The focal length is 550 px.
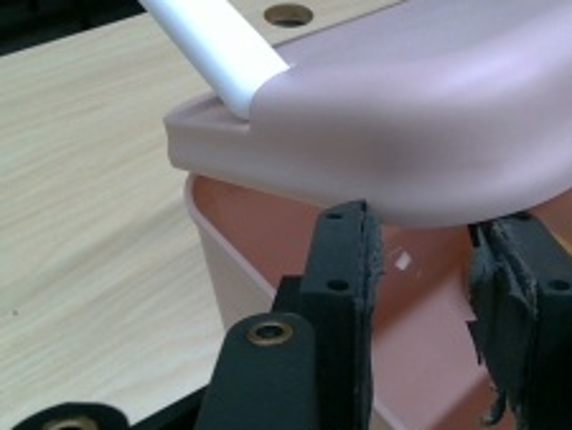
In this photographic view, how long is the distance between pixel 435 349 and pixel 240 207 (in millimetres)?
141

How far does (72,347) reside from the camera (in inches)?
12.46

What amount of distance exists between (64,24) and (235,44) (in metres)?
1.846

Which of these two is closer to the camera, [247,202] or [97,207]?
[247,202]

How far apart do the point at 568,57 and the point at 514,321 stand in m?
0.049

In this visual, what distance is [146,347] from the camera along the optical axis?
314 mm

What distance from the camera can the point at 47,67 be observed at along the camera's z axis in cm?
50.5

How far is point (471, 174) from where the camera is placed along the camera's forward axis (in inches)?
3.46

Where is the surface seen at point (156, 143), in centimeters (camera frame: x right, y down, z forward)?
(-9.4, -5.3, 43.2)

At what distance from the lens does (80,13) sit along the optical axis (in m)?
1.318

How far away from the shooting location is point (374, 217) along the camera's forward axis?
99 millimetres

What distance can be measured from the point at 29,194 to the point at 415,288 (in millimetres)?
264

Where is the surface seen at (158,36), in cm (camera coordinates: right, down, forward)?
(-11.5, -16.5, 53.7)

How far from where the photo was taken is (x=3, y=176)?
1.349ft

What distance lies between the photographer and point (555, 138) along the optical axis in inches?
3.57

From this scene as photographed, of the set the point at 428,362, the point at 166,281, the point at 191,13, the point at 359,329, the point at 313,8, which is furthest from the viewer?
the point at 313,8

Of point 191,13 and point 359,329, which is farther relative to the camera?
point 191,13

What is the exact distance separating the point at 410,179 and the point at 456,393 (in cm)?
22.4

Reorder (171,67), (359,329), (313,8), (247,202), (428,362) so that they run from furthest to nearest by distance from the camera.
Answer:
(313,8) > (171,67) > (428,362) > (247,202) > (359,329)

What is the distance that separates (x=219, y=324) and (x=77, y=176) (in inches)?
6.42

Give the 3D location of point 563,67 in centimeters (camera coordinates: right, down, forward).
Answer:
(4.8, -2.6, 9.0)

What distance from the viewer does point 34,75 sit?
0.497 m

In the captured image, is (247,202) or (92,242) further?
(92,242)
